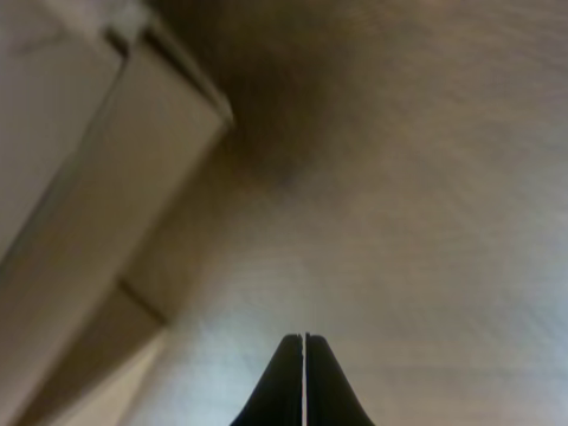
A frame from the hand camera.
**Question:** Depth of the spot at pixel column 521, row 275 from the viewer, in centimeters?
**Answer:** 11.3

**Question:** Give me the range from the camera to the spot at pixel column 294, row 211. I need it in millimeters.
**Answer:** 141

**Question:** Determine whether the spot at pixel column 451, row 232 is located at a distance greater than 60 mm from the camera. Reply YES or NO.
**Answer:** YES

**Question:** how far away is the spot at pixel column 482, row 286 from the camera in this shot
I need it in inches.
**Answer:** 4.7

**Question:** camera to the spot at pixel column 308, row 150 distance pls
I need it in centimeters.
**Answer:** 13.2

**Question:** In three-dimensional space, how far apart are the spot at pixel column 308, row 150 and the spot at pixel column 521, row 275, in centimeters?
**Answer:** 7.8

